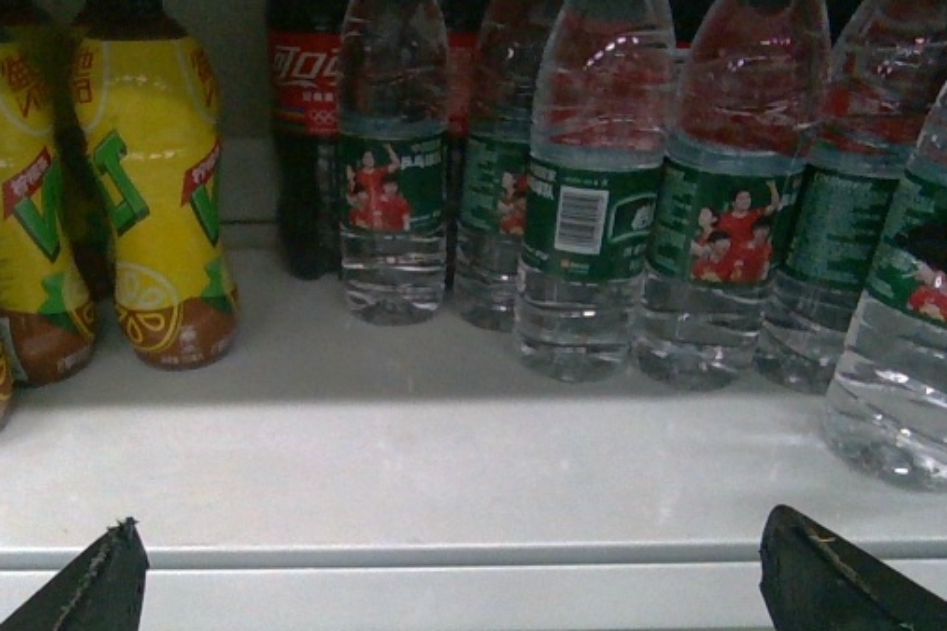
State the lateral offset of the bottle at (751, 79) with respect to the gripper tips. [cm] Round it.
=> Right 15 centimeters.
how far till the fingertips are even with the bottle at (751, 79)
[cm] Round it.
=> 27 centimeters.
